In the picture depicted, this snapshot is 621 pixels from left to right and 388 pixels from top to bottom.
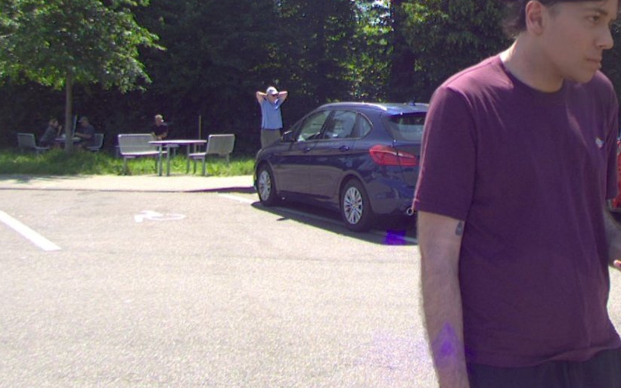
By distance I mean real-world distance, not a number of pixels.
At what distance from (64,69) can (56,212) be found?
7.78 metres

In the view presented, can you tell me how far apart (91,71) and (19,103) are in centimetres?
1412

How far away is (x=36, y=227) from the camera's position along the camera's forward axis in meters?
9.80

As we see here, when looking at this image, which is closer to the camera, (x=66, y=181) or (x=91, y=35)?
(x=66, y=181)

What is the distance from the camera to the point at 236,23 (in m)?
27.1

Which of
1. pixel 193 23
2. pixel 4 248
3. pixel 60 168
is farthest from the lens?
pixel 193 23

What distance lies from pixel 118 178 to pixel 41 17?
17.6ft

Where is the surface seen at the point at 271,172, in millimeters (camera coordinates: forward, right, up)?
(11478, -555, 340)

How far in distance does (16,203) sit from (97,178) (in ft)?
12.1

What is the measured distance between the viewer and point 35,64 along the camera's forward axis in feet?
60.8

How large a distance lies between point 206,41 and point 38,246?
2008cm

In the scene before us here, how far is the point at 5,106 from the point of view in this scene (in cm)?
3306

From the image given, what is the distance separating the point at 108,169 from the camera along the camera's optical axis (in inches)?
688

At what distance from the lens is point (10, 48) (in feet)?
64.4

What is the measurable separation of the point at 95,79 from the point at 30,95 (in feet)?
44.8

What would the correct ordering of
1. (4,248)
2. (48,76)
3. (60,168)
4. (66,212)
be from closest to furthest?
(4,248), (66,212), (60,168), (48,76)

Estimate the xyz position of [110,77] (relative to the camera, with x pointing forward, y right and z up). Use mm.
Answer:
(19046, -4901, 2833)

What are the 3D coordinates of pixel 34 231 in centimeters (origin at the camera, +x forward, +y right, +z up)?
(941, -324, -39)

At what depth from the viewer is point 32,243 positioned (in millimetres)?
8490

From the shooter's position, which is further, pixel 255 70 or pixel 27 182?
pixel 255 70

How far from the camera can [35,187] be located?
1441 centimetres

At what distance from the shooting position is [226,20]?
27037mm

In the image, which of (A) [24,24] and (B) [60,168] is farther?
(A) [24,24]
